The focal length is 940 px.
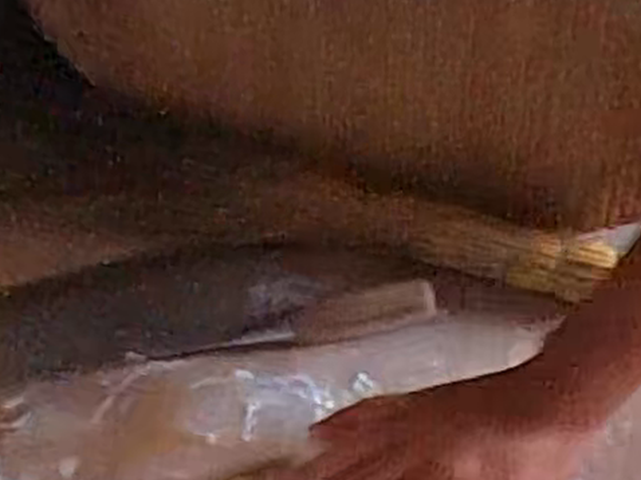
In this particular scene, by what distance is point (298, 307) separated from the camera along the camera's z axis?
23.64 inches

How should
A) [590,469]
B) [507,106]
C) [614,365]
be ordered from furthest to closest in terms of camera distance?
1. [507,106]
2. [590,469]
3. [614,365]

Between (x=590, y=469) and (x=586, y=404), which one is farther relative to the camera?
(x=590, y=469)

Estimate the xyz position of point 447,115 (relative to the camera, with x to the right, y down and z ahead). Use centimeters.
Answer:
(8.4, -8.2, 62.0)

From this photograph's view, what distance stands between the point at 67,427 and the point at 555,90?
1.203ft

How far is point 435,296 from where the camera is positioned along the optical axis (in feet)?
1.959

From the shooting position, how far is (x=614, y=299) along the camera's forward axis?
48.8 cm

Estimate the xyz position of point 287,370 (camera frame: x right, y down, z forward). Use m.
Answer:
(-0.020, 0.081, 0.590)

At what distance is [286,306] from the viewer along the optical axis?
601 mm

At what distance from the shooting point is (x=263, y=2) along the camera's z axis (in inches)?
22.90

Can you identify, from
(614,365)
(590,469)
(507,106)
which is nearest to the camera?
(614,365)

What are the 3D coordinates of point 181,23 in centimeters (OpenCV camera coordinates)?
(-8.8, -13.8, 60.4)

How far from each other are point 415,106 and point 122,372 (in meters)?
0.251

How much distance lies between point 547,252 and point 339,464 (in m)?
0.205

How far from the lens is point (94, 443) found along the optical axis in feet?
1.860

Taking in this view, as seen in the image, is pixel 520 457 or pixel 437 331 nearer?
pixel 520 457

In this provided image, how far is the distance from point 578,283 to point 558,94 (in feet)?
0.404

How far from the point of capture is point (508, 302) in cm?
59.5

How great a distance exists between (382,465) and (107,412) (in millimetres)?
180

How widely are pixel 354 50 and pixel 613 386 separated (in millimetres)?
267

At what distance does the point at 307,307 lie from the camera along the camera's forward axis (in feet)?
1.969

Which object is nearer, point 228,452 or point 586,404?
point 586,404

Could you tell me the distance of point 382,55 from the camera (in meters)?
0.601
